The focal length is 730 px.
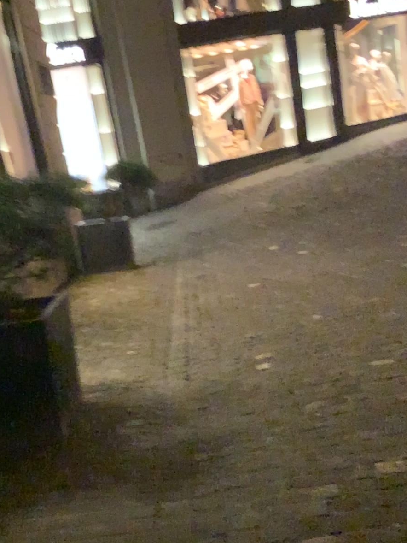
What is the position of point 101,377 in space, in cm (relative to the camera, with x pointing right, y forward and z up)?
(-60, 432, -63)

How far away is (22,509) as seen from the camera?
275cm

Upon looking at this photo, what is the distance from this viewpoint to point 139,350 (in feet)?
15.7

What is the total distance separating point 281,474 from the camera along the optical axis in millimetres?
2697

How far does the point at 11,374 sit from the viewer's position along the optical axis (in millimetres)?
3339

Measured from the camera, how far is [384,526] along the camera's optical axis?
2200mm

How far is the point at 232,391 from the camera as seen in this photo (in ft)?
12.2

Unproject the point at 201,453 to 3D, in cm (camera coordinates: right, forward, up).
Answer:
(-1, 304, -76)

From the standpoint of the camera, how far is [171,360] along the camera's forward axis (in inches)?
176

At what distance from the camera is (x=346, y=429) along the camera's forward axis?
2.95 m

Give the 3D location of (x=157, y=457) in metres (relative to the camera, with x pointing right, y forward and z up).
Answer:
(-0.20, 3.09, -0.79)

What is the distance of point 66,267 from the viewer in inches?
135
